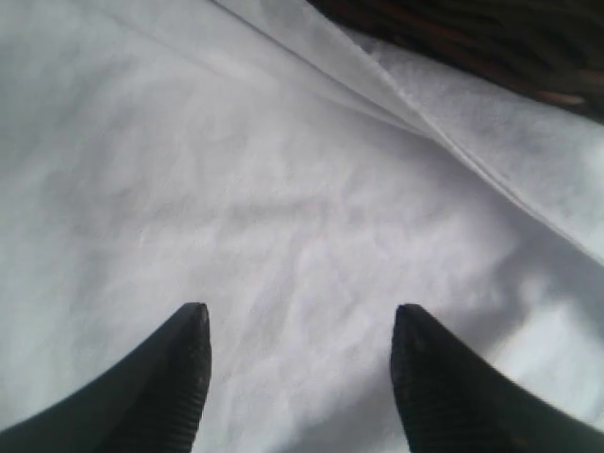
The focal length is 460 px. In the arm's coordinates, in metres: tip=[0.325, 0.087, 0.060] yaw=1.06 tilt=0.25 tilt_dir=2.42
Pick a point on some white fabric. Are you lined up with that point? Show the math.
White fabric: pixel (187, 160)
Going straight down, the gripper lands at: (287, 266)
Gap right in the image ~ -0.040 m
Gap up in the image ~ 0.042 m
Image right, in the arm's axes = (cos(yaw), sin(yaw)) = (cos(1.06), sin(1.06)) = (0.489, 0.872)
Image up, in the arm's axes = (-sin(yaw), cos(yaw)) = (-0.872, 0.489)
Move = gap right * image right + gap up * image up = -0.040 * (0.489, 0.872) + 0.042 * (-0.872, 0.489) = (-0.056, -0.014) m
Goal = tip + move = (0.325, 0.087) + (-0.056, -0.014) = (0.269, 0.073) m
Length of the move = sqrt((-0.056)**2 + (-0.014)**2) = 0.058 m
Lined up (within 0.02 m)? 0.058 >= 0.02, so no
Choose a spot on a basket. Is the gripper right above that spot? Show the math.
Basket: pixel (538, 47)
Going straight down, the gripper lands at: (287, 266)
Gap right in the image ~ 0.070 m
Gap up in the image ~ 0.078 m
Image right, in the arm's axes = (cos(yaw), sin(yaw)) = (cos(1.06), sin(1.06)) = (0.489, 0.872)
Image up, in the arm's axes = (-sin(yaw), cos(yaw)) = (-0.872, 0.489)
Move = gap right * image right + gap up * image up = 0.070 * (0.489, 0.872) + 0.078 * (-0.872, 0.489) = (-0.034, 0.099) m
Goal = tip + move = (0.325, 0.087) + (-0.034, 0.099) = (0.291, 0.186) m
Length of the move = sqrt((-0.034)**2 + 0.099**2) = 0.105 m
Lined up (within 0.02 m)? 0.105 >= 0.02, so no
